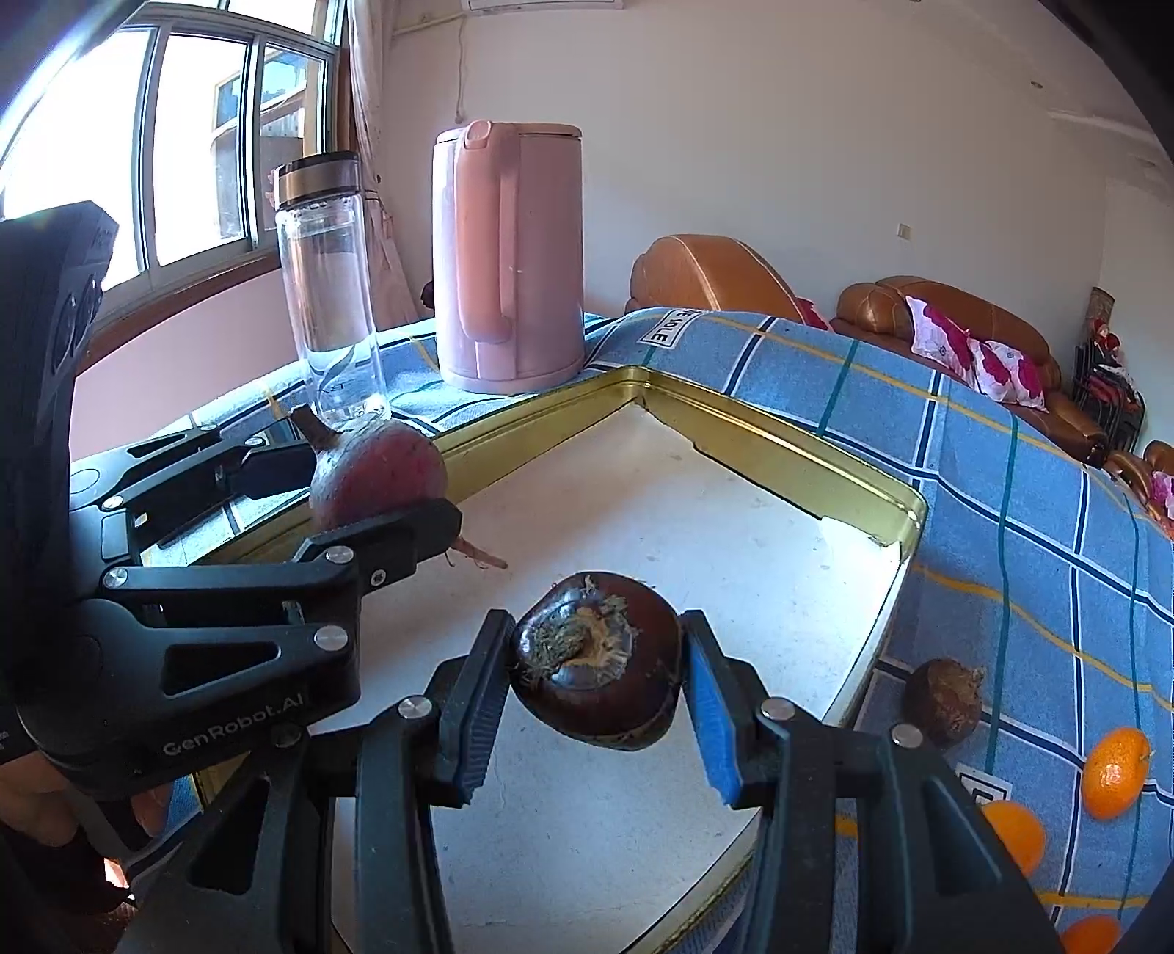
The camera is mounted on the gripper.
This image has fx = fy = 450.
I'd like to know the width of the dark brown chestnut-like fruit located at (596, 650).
4.0 cm
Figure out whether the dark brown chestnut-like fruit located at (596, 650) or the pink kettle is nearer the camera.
The dark brown chestnut-like fruit
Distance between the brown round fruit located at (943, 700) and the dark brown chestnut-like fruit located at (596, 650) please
14.4 cm
